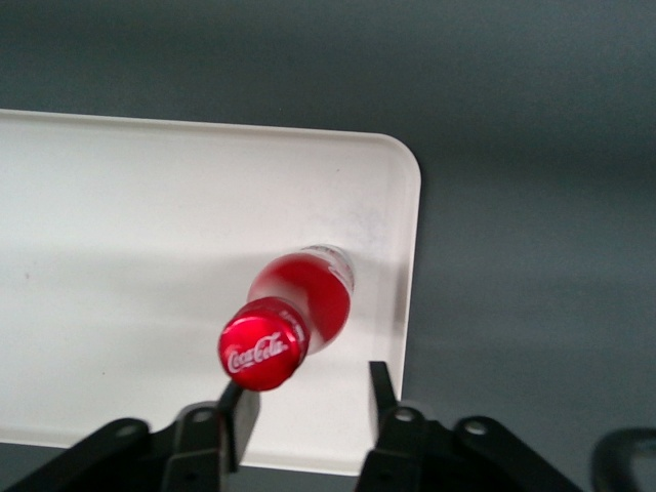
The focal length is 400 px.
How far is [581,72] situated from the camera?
0.973ft

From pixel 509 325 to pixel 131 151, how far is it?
0.329 m

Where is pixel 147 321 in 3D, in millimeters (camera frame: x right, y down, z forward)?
(-150, 61, 318)

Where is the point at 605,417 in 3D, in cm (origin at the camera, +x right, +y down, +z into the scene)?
(22.0, 13.8, 31.6)

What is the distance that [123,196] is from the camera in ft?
1.021

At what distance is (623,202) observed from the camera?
0.994 ft

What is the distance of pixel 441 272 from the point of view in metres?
0.311

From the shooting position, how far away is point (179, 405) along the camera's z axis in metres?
0.323

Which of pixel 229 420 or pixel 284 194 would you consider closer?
pixel 229 420

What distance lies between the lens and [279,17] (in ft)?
0.980

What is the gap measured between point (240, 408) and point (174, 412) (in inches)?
9.52

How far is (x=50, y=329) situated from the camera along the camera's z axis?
0.321 m

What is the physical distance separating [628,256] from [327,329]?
0.272 metres

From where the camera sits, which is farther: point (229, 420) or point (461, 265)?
point (461, 265)

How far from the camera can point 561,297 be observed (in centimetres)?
31.0

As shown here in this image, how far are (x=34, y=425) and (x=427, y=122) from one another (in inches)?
16.02

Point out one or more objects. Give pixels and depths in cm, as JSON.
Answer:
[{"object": "coke bottle", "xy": [291, 313], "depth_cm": 13.2}]
